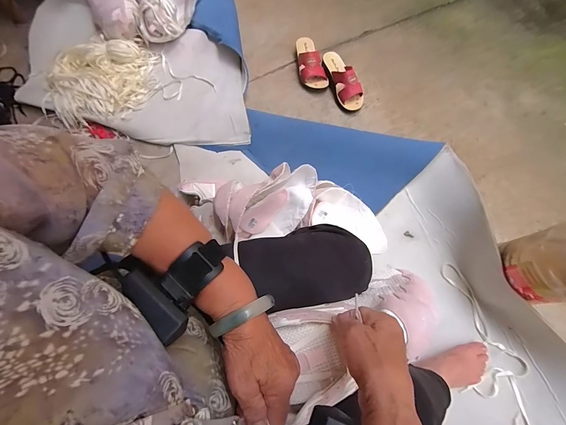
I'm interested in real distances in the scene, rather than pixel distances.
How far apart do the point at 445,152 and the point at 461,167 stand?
0.062 metres

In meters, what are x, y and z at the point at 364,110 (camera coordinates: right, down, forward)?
(0.270, -0.339, 0.952)

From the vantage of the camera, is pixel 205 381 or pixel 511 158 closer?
pixel 205 381

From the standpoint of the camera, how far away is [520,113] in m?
0.941

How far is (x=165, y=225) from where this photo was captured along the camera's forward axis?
26.0 centimetres

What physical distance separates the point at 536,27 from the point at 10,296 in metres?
1.616

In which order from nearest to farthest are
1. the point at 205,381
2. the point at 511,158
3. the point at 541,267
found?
1. the point at 205,381
2. the point at 541,267
3. the point at 511,158

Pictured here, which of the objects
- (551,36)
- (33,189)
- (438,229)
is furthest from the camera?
(551,36)

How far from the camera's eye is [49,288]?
0.185 meters

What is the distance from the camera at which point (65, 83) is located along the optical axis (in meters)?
0.922

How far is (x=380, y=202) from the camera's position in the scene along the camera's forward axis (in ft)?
2.725

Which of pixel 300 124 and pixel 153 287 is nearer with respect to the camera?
pixel 153 287

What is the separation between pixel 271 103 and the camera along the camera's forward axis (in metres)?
0.964

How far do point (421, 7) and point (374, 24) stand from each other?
0.213 meters

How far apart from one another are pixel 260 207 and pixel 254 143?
35.6 cm

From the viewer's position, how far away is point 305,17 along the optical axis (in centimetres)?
106.4

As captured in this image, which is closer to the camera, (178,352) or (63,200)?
(63,200)

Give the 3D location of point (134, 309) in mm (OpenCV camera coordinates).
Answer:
(-119, 77, 232)

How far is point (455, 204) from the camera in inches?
30.49

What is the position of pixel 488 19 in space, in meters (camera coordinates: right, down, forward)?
(0.769, -0.721, 1.068)

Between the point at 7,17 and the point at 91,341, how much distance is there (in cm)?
150.5

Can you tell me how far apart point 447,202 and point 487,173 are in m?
0.218

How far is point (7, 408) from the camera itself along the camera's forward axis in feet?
0.466
